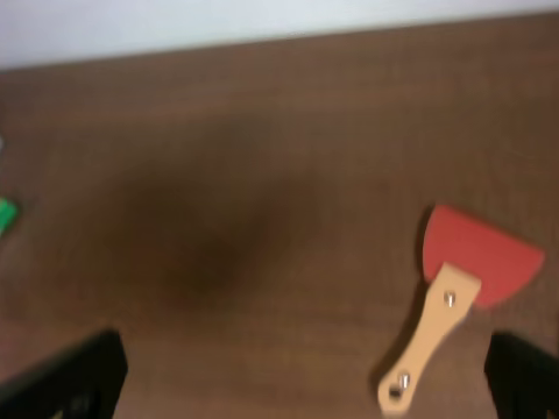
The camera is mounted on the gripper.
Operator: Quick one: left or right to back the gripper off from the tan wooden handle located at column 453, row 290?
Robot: left
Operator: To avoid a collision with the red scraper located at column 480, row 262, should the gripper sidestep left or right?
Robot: left
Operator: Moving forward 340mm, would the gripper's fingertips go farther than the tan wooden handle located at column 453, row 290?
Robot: yes
